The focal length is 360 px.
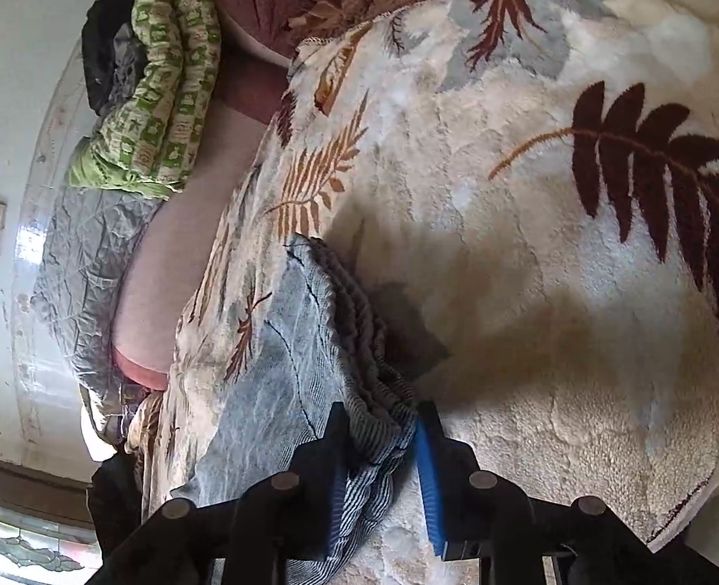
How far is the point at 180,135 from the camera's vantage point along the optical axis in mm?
533

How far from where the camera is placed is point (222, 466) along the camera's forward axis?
0.878ft

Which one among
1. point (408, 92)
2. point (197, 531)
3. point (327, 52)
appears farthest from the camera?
point (327, 52)

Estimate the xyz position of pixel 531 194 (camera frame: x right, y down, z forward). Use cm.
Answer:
(6.3, -3.7, 12.0)

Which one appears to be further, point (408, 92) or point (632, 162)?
point (408, 92)

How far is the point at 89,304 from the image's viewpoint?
0.658m

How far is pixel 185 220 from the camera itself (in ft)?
2.155

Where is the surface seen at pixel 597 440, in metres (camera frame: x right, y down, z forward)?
(0.069, 0.042, 0.082)

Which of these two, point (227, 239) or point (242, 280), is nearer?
point (242, 280)

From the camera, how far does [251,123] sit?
2.017 feet

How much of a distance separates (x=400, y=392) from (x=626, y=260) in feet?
0.299

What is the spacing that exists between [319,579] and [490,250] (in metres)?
0.180

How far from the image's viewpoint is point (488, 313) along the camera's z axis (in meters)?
0.123

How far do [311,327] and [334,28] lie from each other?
0.491 metres

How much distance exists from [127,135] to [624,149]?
0.648 metres

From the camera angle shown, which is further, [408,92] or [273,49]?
[273,49]

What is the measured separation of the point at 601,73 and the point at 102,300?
89.8 centimetres

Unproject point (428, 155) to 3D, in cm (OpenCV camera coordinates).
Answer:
(3.6, -7.4, 18.1)

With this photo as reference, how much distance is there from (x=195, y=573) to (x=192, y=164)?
0.663m

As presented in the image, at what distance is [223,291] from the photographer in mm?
465

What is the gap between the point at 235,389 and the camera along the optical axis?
0.922 feet

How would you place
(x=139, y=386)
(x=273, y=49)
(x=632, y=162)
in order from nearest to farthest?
(x=632, y=162)
(x=273, y=49)
(x=139, y=386)

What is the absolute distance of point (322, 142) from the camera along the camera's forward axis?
0.330 meters
